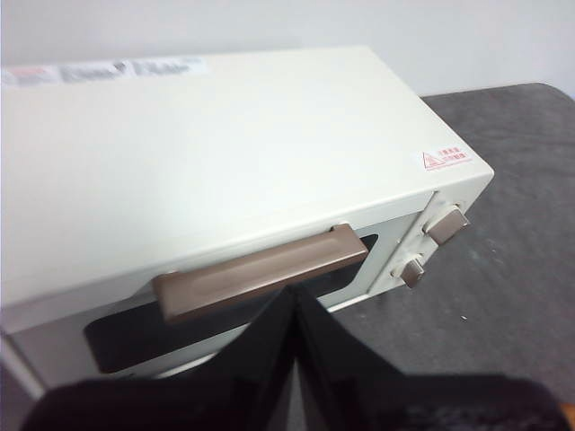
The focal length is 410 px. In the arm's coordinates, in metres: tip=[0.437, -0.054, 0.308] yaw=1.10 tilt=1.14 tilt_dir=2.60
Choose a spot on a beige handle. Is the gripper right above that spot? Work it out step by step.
Beige handle: at (186, 295)
Spot straight below the gripper: (265, 415)
Gap right in the image ≈ -0.047 m
Gap up in the image ≈ 0.065 m
Image right, in the arm's axes = (cos(yaw), sin(yaw)) = (cos(1.10), sin(1.10)) = (0.454, 0.891)
Image up, in the arm's axes = (-sin(yaw), cos(yaw)) = (-0.891, 0.454)
Move = gap right × image right + gap up × image up = -0.047 × (0.454, 0.891) + 0.065 × (-0.891, 0.454) = (-0.079, -0.012) m
New position = tip + move = (0.437, -0.054) + (-0.079, -0.012) = (0.358, -0.066) m
Distance to move = √((-0.079)² + (-0.012)²) = 0.080 m
Lined up (within 0.02 m)? 0.080 ≥ 0.02, so no
